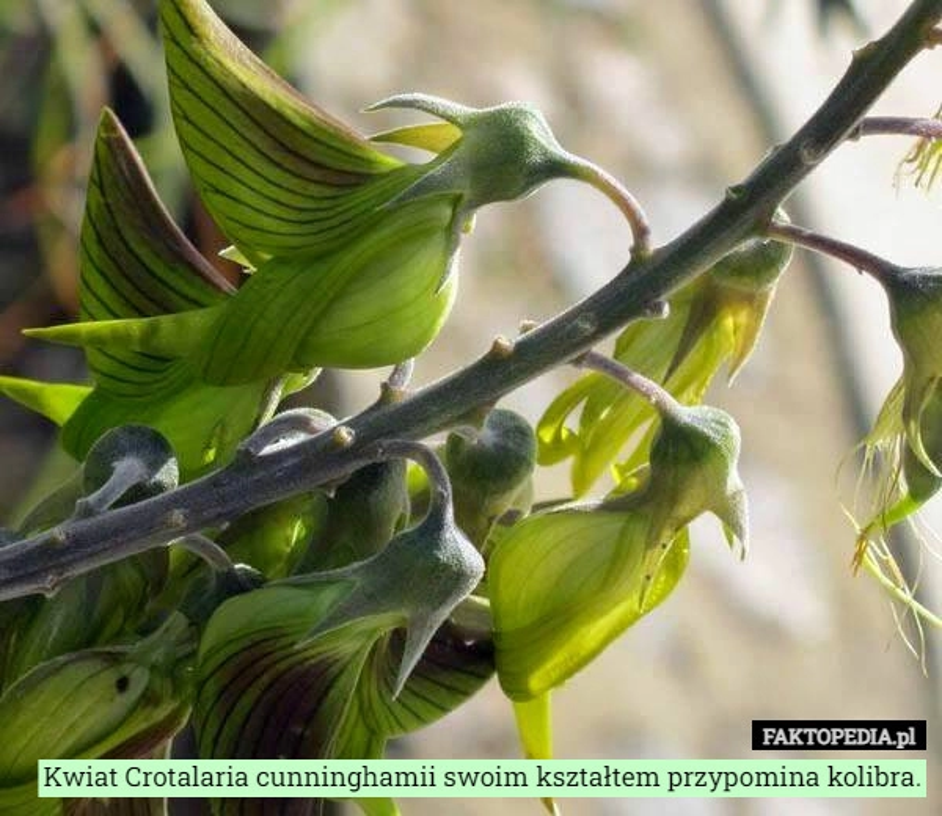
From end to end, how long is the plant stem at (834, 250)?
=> 0.4 inches.
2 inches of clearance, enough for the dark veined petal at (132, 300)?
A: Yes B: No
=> A
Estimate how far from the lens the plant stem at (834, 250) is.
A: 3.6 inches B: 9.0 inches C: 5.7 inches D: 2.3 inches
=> B
